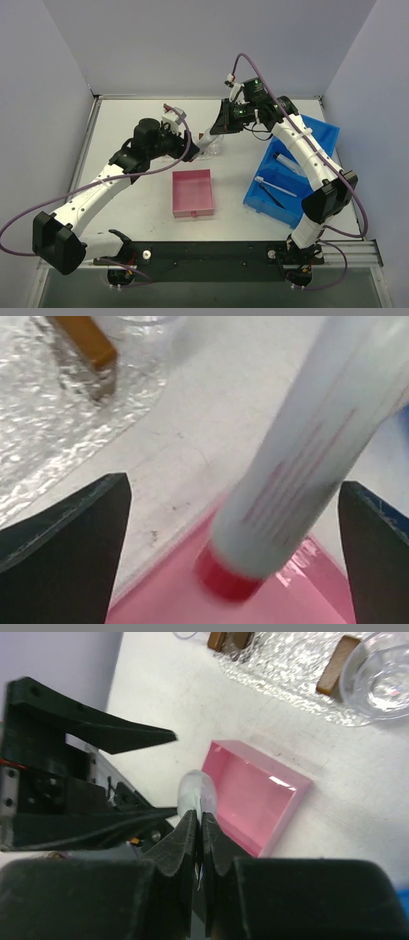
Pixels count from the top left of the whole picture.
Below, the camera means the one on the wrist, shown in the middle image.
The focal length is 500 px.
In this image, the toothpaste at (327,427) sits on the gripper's right.
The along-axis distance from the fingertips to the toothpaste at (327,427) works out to 0.9 cm.
